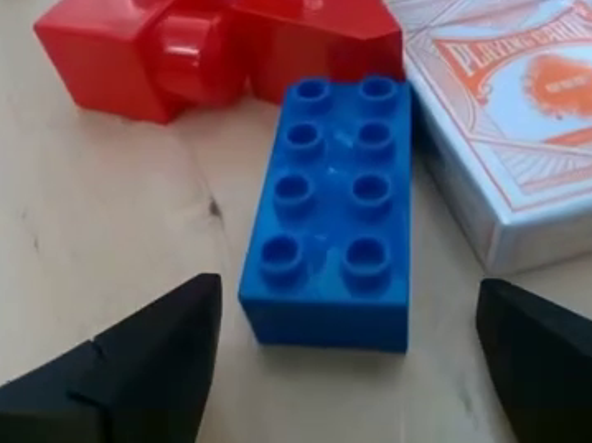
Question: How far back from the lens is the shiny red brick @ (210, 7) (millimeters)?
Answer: Approx. 164mm.

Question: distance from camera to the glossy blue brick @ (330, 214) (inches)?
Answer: Approx. 4.4in.

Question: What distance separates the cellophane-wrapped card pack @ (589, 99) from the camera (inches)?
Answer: Approx. 4.8in.

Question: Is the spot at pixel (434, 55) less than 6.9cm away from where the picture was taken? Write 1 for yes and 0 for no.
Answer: 0

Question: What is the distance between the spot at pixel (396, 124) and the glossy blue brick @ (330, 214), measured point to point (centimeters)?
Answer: Approx. 3.0cm.

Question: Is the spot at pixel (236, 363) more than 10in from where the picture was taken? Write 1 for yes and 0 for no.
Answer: 0

